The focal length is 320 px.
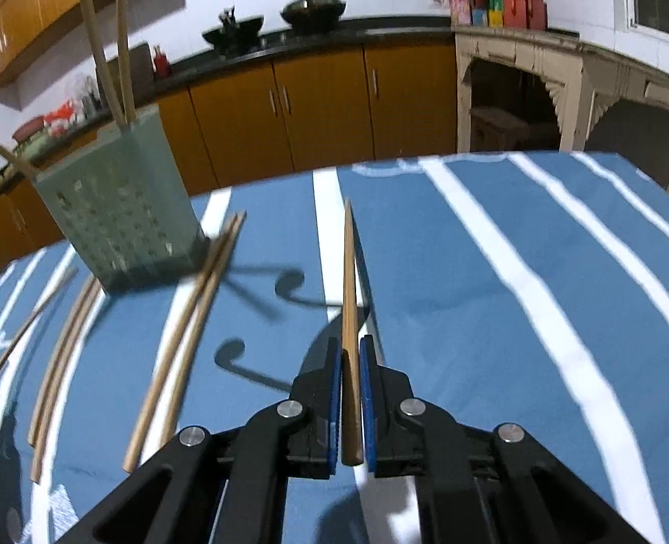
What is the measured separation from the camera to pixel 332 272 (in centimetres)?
24.6

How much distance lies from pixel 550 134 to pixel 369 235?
108.6cm

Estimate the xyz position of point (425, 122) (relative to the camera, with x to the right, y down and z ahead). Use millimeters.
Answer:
(411, -689, 1301)

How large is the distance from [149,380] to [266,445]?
7.04 inches

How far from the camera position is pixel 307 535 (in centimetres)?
11.3

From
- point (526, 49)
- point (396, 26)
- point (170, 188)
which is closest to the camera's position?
point (170, 188)

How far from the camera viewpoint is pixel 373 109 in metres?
1.25

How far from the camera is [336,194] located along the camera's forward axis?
0.33 m

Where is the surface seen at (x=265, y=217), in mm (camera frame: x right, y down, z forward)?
(-71, -56, 320)

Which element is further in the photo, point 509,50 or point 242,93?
point 242,93

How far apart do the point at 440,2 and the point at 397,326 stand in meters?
2.03

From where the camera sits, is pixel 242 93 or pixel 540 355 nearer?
pixel 540 355

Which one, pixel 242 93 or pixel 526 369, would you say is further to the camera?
pixel 242 93

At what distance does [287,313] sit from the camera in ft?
0.72

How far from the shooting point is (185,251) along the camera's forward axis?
10.05 inches

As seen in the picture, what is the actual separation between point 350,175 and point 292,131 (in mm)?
1078

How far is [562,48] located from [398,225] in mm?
703

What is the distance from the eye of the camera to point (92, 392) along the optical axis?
0.604 ft

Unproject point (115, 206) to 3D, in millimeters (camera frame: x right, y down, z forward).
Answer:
(-180, -52, 210)

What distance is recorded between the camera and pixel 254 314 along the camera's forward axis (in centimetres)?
22.5

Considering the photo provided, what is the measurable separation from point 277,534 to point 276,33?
6.384ft

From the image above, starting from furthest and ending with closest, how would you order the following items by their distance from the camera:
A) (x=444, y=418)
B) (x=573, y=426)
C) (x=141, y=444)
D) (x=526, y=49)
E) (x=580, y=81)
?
1. (x=526, y=49)
2. (x=580, y=81)
3. (x=141, y=444)
4. (x=573, y=426)
5. (x=444, y=418)

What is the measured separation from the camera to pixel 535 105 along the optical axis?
112.3 centimetres
